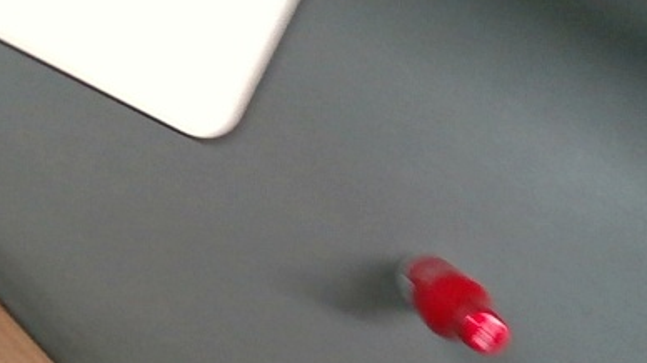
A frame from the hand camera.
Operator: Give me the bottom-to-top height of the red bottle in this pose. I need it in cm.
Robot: Around 18.8 cm.
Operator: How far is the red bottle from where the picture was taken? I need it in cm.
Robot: Around 46.9 cm.
